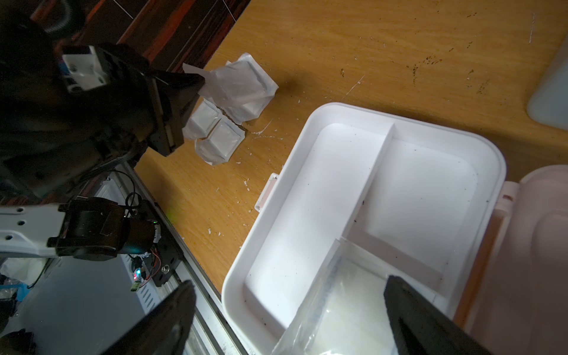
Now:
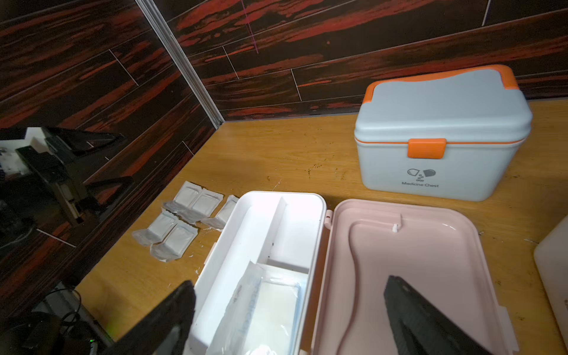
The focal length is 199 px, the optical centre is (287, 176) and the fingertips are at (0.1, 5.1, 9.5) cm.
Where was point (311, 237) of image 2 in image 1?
[452, 218]
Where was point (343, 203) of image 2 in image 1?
[540, 173]
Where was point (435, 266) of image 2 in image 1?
out of view
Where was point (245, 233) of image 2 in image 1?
[316, 168]
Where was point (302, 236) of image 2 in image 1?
[422, 203]
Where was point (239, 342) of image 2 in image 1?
[309, 333]
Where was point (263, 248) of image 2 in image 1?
[353, 211]
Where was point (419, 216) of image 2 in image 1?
out of view
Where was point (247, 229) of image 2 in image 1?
[319, 162]
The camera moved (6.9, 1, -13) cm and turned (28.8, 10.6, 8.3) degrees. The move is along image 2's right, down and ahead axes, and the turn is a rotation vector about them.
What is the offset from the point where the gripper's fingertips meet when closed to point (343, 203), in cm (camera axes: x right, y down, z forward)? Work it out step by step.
In image 1: (540, 173)
Lens distortion: small
Corrected for the turn = (540, 173) rotated by (-28.8, -10.6, -8.3) degrees = (479, 239)
Parallax in x = 479 - 343 = 136 px
Pixels from centre = 479 - 287 = 192 px
Depth = (focal length × move right - pixels from centre × move ahead) / parallax = (199 × 6.9 - 192 × (-13)) / 136 = (1373.1 - (-2496)) / 136 = 3869.1 / 136 = 28.4 cm
Right of the camera ≈ 8.1 cm
Down from the camera ≈ 3.7 cm
From the fingertips = (right, down, depth) - fingertips = (8.1, 3.7, 28.4) - (0.1, 5.1, 9.5) = (8.0, -1.4, 18.9) cm
Would the fingertips close on that exact spot? no
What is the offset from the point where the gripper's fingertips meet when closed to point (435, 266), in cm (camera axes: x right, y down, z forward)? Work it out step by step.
In image 1: out of view, so can't triangulate
Depth ≈ 22.3 cm
Right of the camera ≈ 16.6 cm
Down from the camera ≈ 9.5 cm
From the fingertips = (right, down, depth) - fingertips = (16.6, 9.5, 22.3) - (0.1, 5.1, 9.5) = (16.5, 4.4, 12.8) cm
Would the fingertips close on that exact spot? no
